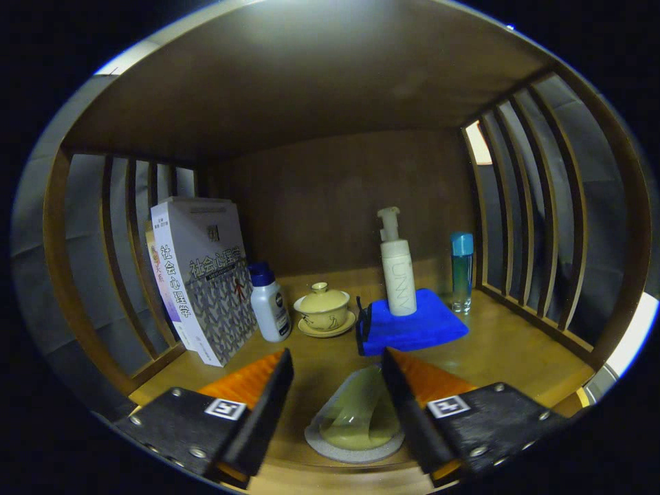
(1) Find a book and give the pixel.
Solution: (208, 275)
(2) At which pixel can you see a pump bottle, and how far away, in cm?
Solution: (398, 275), 30.7 cm
(3) Locate a wooden shelf and estimate the distance from the camera (cm).
Solution: (507, 357), 16.3 cm
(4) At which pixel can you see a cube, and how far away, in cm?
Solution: cube not found
